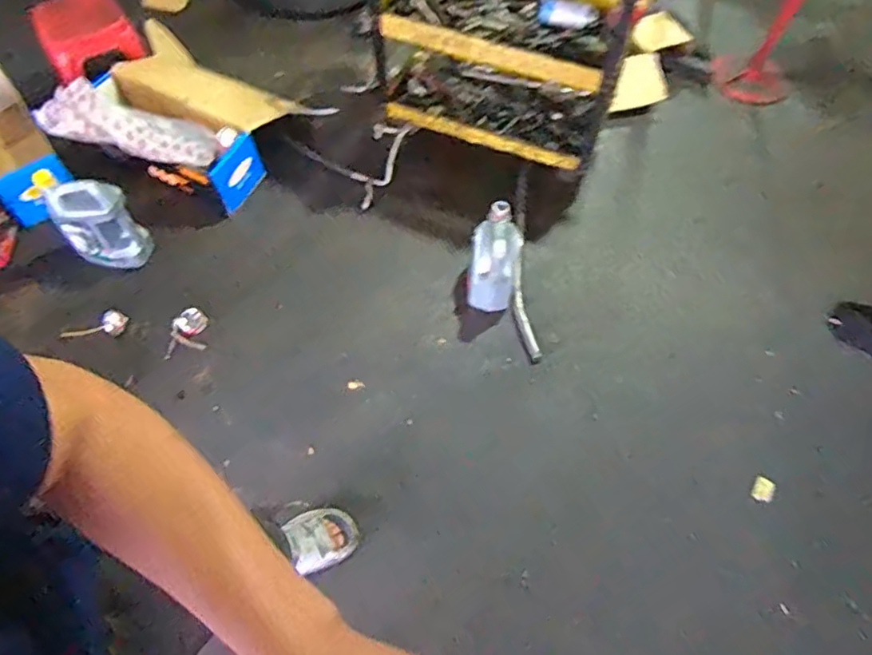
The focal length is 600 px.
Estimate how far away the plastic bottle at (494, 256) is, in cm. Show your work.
Edges: (505, 201), (482, 312)
Physical size ≈ 30.4 cm
Size in the image = √((505 - 482)² + (312 - 201)²) = 113 px
Depth = focal length × physical size / size in the image = 600 × 30.4 / 113 = 161.4 cm
